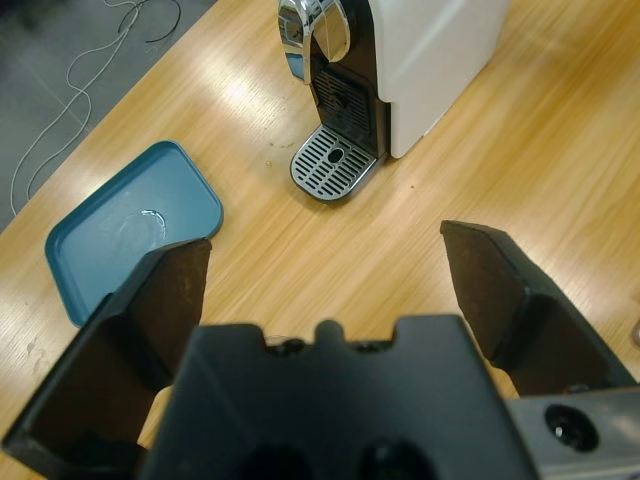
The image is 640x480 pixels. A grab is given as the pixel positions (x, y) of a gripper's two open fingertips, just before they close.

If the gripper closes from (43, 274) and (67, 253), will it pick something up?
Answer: Yes

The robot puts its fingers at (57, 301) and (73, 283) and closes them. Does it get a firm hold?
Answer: Yes

